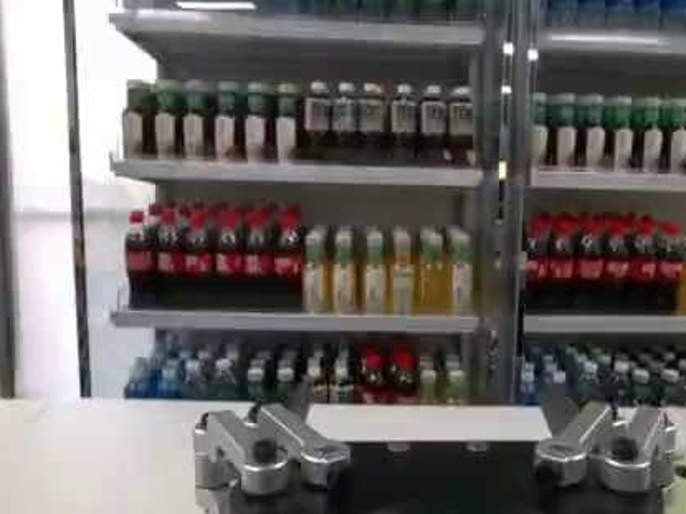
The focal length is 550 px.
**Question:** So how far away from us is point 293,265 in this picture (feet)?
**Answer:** 4.4ft

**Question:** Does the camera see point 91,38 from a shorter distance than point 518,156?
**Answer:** no

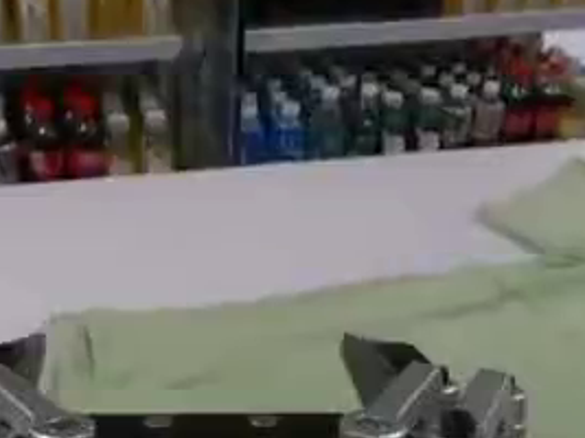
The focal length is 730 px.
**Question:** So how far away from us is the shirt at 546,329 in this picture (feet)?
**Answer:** 1.5ft

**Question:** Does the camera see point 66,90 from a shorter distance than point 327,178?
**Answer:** no

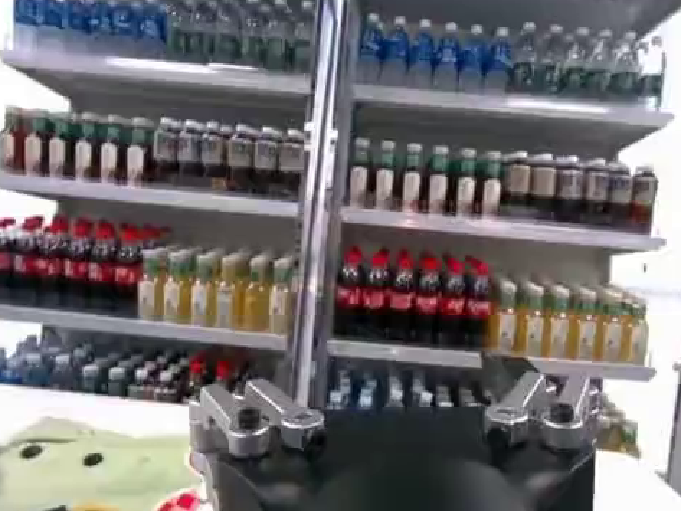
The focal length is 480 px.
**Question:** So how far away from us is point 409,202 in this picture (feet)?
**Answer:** 4.3ft

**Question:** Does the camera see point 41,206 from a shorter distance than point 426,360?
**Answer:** no

